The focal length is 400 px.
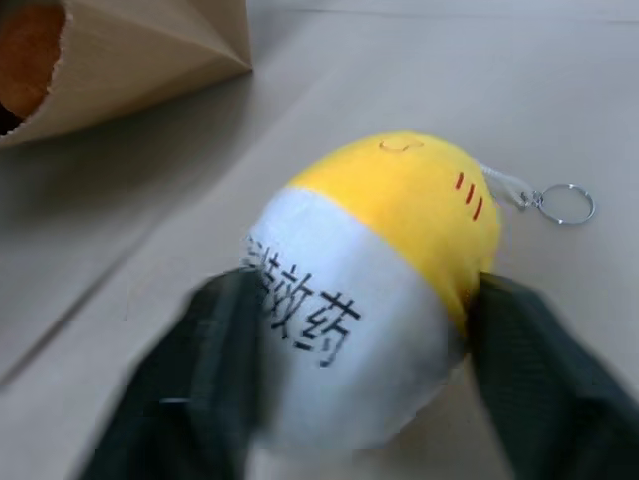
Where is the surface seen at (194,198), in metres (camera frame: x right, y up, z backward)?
(-0.056, 0.018, -0.175)

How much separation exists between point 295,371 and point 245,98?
0.170 metres

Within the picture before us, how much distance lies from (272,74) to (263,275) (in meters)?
0.164

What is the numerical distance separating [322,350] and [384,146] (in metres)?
0.054

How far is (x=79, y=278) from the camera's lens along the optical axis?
0.165 meters

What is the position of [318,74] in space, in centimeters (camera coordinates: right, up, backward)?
(0.0, 8.8, -21.0)

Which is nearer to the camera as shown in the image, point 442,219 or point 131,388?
point 131,388

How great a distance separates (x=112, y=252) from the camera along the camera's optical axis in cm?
16.9

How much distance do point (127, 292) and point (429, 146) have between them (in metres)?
0.126

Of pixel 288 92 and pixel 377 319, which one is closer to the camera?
pixel 377 319

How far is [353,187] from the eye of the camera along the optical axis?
0.089 meters

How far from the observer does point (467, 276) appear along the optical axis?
0.285 ft

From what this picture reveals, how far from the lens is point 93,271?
165 millimetres

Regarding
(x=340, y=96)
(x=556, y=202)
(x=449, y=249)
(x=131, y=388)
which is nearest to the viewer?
(x=131, y=388)

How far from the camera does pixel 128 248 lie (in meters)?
0.168

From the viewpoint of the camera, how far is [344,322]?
0.076 meters

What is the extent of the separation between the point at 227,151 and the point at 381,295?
136mm

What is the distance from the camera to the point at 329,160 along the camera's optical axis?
4.10 inches

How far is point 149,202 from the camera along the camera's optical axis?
18.0cm

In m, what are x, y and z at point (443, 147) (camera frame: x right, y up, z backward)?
(0.033, 0.025, -0.106)

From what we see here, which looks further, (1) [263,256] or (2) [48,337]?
(2) [48,337]

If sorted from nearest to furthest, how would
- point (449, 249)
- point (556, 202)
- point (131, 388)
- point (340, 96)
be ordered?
point (131, 388)
point (449, 249)
point (556, 202)
point (340, 96)
